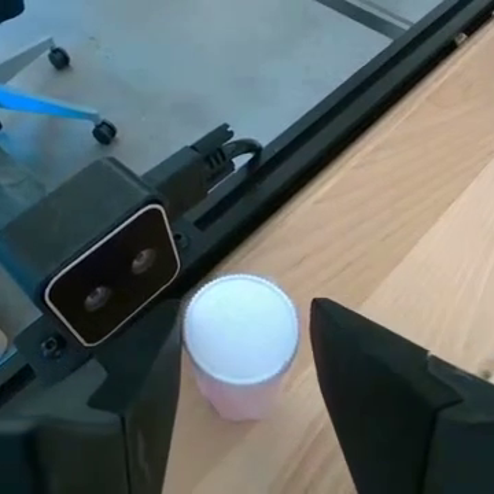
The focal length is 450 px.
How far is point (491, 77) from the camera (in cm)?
22.5
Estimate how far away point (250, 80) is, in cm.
141.6
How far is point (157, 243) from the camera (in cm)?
14.2
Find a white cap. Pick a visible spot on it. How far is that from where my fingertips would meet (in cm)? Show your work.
Where the fingertips would meet: pixel (255, 323), depth ≈ 10.9 cm
White cap: pixel (239, 317), depth ≈ 10.3 cm
Forward = object depth − fingertip depth = 10.3 − 10.9 = -0.6 cm
Right of the fingertips ≈ -0.4 cm
Down from the fingertips ≈ -0.2 cm
Total distance = √(forward² + right² + down²) = √((-0.6)² + (-0.4)² + (-0.2)²) = 0.7 cm
